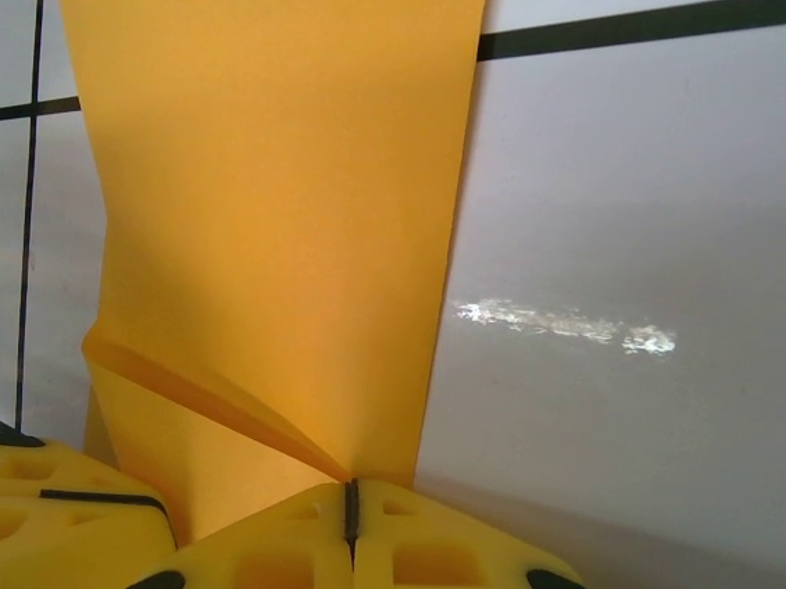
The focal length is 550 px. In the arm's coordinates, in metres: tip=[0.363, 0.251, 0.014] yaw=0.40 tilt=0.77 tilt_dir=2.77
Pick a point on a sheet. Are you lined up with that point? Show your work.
Sheet: pixel (286, 222)
Going straight down, the gripper lands at: (363, 509)
Gap right in the image ≈ -0.013 m
Gap up in the image ≈ 0.052 m
Image right, in the arm's axes = (cos(yaw), sin(yaw)) = (cos(0.40), sin(0.40)) = (0.921, 0.389)
Image up, in the arm's axes = (-sin(yaw), cos(yaw)) = (-0.389, 0.921)
Move = gap right * image right + gap up * image up = -0.013 * (0.921, 0.389) + 0.052 * (-0.389, 0.921) = (-0.032, 0.043) m
New position = tip + move = (0.363, 0.251) + (-0.032, 0.043) = (0.331, 0.294) m
Distance to move = sqrt((-0.032)^2 + 0.043^2) = 0.054 m
Lined up (within 0.02 m)? 0.054 >= 0.02, so no
